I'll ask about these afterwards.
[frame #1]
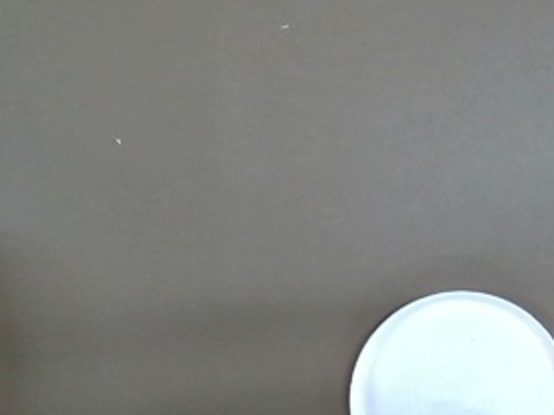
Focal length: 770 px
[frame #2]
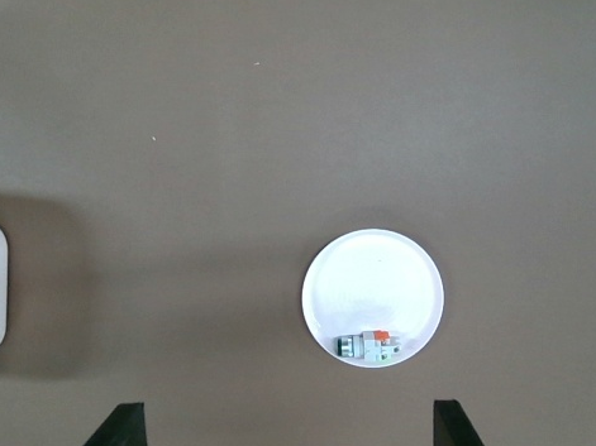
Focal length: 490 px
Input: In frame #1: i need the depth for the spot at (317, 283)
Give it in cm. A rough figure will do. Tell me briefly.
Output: Depth: 65 cm.
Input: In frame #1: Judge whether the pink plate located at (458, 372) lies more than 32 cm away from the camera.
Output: Yes.
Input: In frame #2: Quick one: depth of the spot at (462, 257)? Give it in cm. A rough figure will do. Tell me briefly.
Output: I'd estimate 64 cm.
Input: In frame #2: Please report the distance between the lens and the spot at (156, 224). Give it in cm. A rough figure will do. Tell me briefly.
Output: Somewhere near 67 cm.
